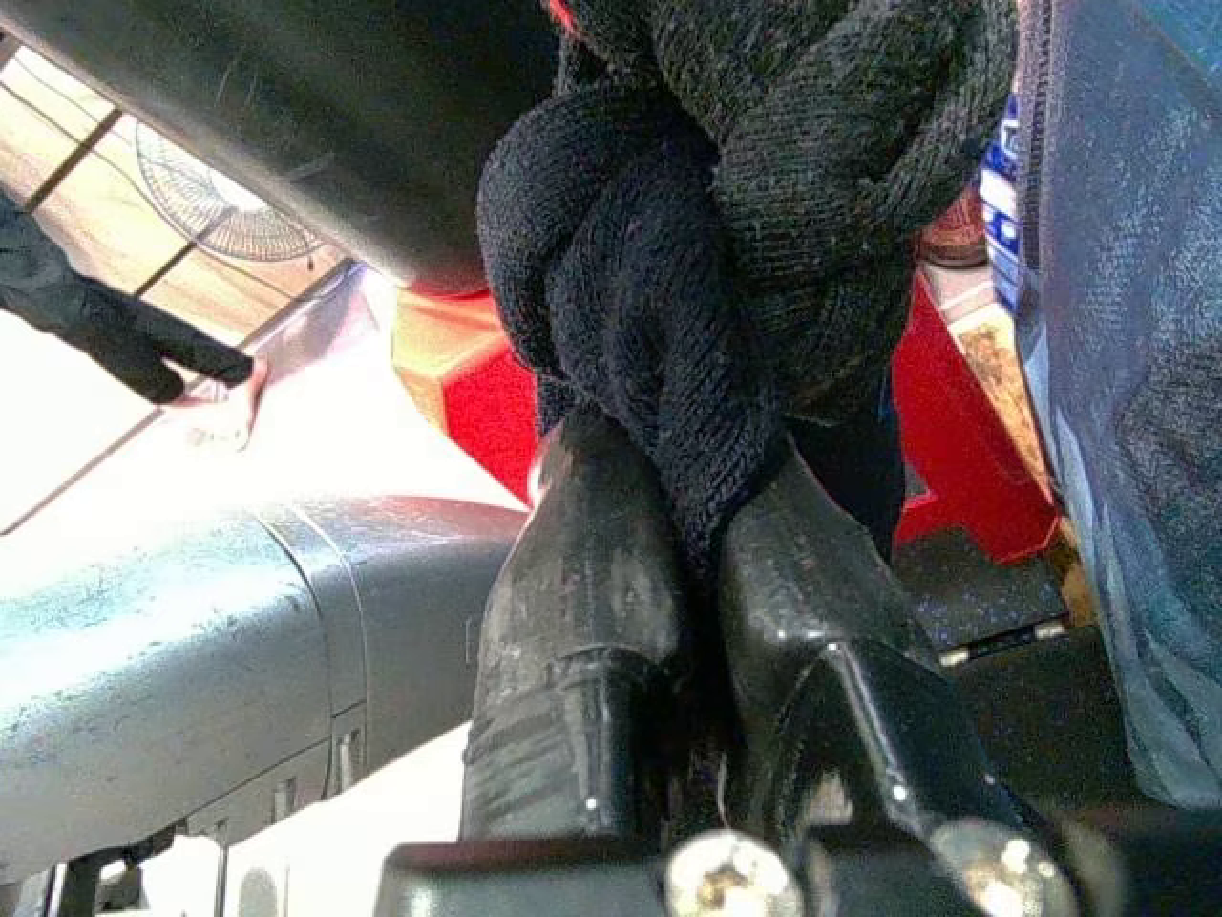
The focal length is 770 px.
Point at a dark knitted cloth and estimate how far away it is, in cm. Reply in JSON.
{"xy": [701, 218], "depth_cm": 7.1}
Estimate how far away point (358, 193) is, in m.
0.347
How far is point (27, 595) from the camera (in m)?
0.198
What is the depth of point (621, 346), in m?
0.069
